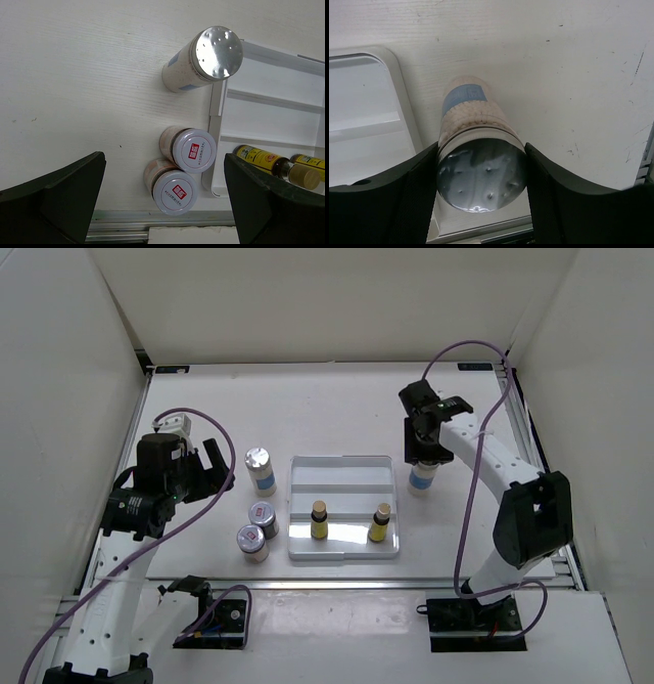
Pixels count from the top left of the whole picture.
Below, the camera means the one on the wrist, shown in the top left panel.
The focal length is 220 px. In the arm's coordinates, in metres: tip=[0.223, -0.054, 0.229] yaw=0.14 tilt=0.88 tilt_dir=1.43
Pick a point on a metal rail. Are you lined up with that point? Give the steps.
Metal rail: at (163, 219)
Spot straight below the gripper: (127, 137)
Error right in the image ≈ 0.064 m
Error up in the image ≈ -0.151 m
Image right, in the arm's axes = (cos(yaw), sin(yaw)) = (cos(0.14), sin(0.14)) = (0.990, 0.140)
Image up, in the arm's axes = (-sin(yaw), cos(yaw)) = (-0.140, 0.990)
Move = error right · image right + error up · image up = 0.064 · (0.990, 0.140) + (-0.151) · (-0.140, 0.990) = (0.085, -0.141) m
New position = tip + move = (0.223, -0.054) + (0.085, -0.141) = (0.308, -0.195) m
Distance to move = √(0.085² + (-0.141)²) = 0.165 m
Lined up (within 0.02 m)? 0.165 ≥ 0.02, so no
